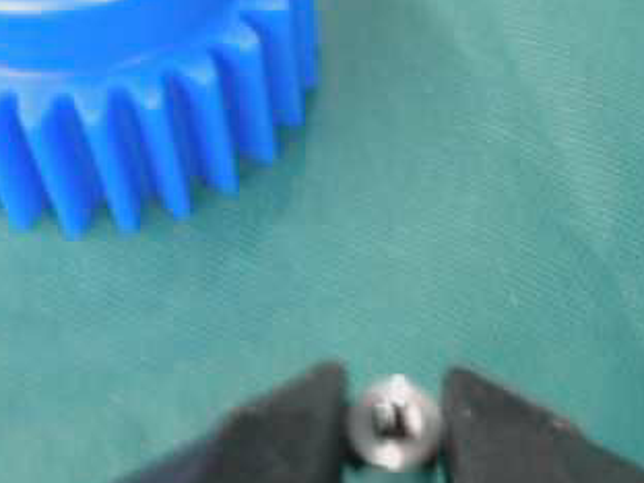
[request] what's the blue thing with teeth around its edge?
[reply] a plastic gear
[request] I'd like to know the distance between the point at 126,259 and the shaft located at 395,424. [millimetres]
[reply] 97 millimeters
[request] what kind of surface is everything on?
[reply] a green cloth-like surface
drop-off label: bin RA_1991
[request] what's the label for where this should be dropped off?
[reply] it should go to bin RA_1991.
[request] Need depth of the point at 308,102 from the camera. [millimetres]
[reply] 252 millimeters
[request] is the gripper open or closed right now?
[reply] nearly closed, around something
